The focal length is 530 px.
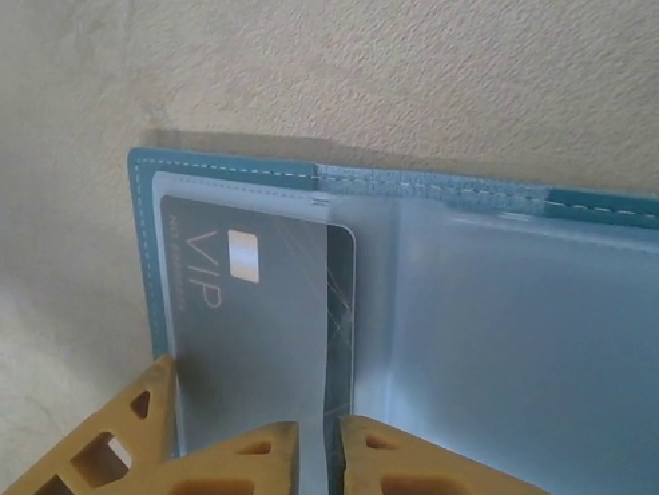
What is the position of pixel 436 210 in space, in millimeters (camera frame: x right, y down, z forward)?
(19, -7, 95)

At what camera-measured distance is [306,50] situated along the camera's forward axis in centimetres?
10.6

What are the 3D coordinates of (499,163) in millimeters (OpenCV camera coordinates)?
(29, -14, 91)

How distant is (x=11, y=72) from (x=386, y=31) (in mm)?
133

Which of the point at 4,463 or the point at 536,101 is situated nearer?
the point at 536,101

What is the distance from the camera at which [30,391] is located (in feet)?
0.71

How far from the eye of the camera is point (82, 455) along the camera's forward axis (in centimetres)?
11.2

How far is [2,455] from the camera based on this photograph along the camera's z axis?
252 mm

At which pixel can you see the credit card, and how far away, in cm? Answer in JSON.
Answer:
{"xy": [253, 296], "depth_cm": 11.8}

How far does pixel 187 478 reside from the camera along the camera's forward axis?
0.230ft

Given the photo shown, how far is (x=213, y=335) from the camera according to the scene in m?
0.13

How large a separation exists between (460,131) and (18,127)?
0.15m

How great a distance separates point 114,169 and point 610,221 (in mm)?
125

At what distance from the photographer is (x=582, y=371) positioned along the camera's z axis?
0.09 m

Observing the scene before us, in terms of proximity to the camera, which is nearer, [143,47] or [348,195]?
[348,195]

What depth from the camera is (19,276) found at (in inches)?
7.69

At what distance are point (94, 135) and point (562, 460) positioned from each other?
141 mm

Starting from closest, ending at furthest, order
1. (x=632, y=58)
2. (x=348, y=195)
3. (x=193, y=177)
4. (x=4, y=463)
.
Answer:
(x=632, y=58) < (x=348, y=195) < (x=193, y=177) < (x=4, y=463)
